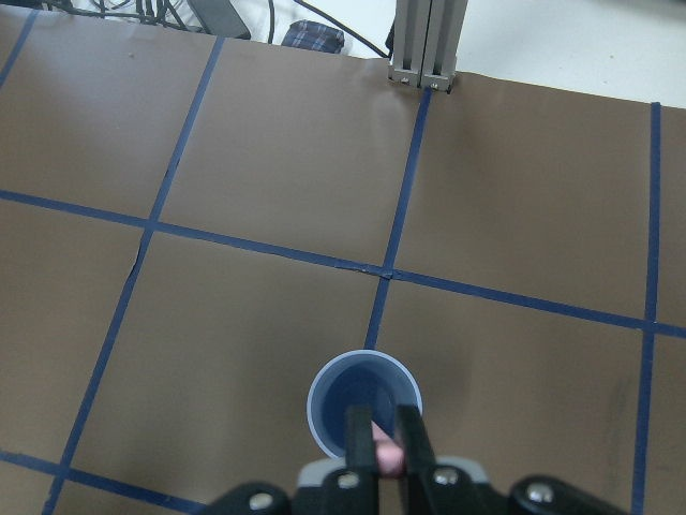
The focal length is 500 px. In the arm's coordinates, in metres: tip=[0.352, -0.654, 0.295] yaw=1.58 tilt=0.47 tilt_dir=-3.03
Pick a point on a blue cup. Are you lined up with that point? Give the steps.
Blue cup: pixel (368, 378)
Going straight down, the gripper lands at: (380, 446)
Offset right in the image ≈ -0.008 m
Offset up in the image ≈ 0.055 m
Image right, in the arm's axes = (cos(yaw), sin(yaw)) = (cos(1.58), sin(1.58)) = (-0.009, 1.000)
Image up, in the arm's axes = (-sin(yaw), cos(yaw)) = (-1.000, -0.009)
Move = offset right · image right + offset up · image up = -0.008 · (-0.009, 1.000) + 0.055 · (-1.000, -0.009) = (-0.055, -0.008) m
Goal = tip + move = (0.352, -0.654) + (-0.055, -0.008) = (0.297, -0.662) m
Length of the move = √((-0.055)² + (-0.008)²) = 0.056 m
Lined up (within 0.02 m)? 0.056 ≥ 0.02, so no
